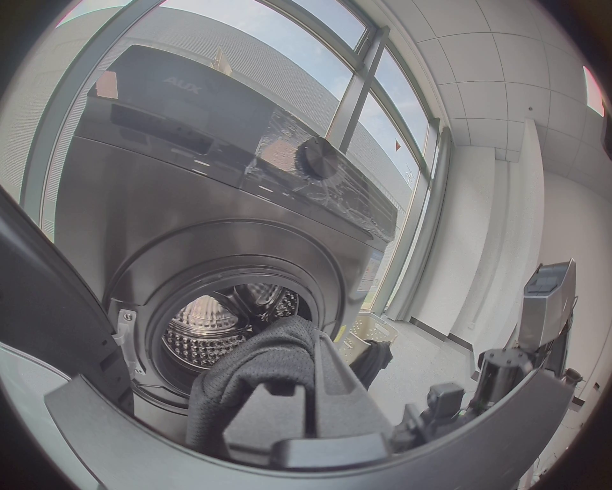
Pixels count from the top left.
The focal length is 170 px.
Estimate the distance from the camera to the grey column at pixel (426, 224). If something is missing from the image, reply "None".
The grey column at pixel (426, 224) sits about 180.5 cm away.

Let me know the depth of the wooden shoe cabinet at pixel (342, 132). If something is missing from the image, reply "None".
None

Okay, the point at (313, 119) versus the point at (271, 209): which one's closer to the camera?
It's the point at (271, 209).

